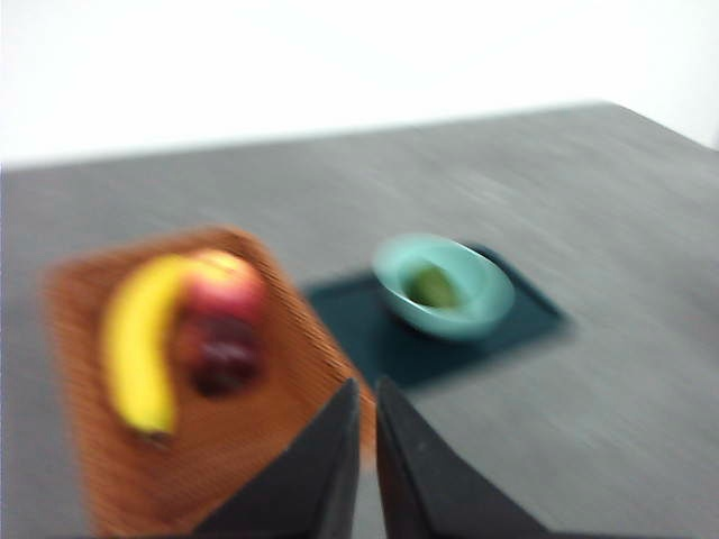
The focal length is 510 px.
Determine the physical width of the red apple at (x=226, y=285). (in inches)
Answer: About 3 inches.
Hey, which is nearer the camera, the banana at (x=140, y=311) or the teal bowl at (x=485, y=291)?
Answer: The banana.
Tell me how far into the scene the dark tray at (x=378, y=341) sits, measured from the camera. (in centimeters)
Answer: About 51 centimeters.
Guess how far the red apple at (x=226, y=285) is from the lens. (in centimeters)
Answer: About 45 centimeters.
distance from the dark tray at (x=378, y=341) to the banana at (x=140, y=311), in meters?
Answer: About 0.22 meters.
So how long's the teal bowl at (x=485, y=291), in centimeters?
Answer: About 17 centimeters.
